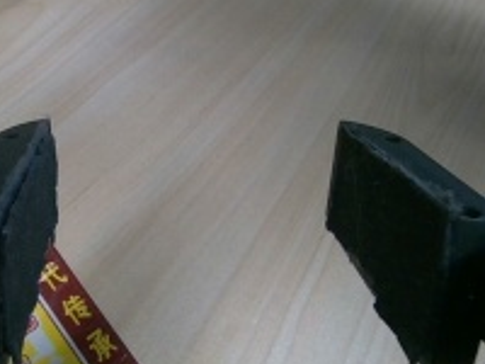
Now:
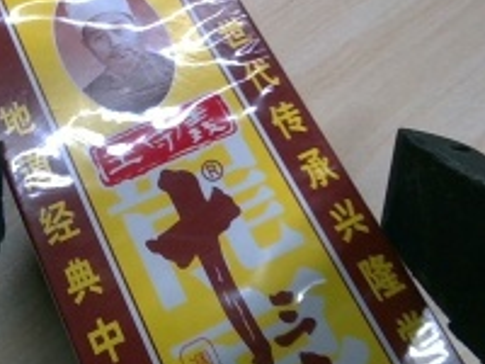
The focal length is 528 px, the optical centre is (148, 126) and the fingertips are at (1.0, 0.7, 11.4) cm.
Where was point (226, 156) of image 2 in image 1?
[31, 349]
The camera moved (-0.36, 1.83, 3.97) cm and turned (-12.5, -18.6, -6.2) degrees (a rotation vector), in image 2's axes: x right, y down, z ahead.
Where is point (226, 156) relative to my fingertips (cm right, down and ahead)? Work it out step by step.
In image 1: (31, 349)
Lens distortion: small
With the camera's turn undone = (31, 349) rotated by (12.5, 18.6, 6.2) degrees = (191, 215)
Shift in y = 215 - 156 = 59 px
Pixels from centre = 215 - 126 = 89 px
Depth = (focal length · move down - pixels from centre · move ahead) / shift = (528 · 1.83 - 89 · 3.97) / 59 = (966.24 - 353.33) / 59 = 612.91 / 59 = 10.4 cm
Right of the camera = (x - centre x) · depth / focal length = (226 - 148) · 10.4 / 528 = 1.5 cm
Down from the camera = (y - centre y) · depth / focal length = (156 - 126) · 10.4 / 528 = 0.6 cm
From the fingertips = (right, down, depth) - fingertips = (1.5, 0.6, 10.4) - (1.0, 0.7, 11.4) = (0.5, -0.1, -1.0) cm
Would the fingertips close on that exact spot? yes
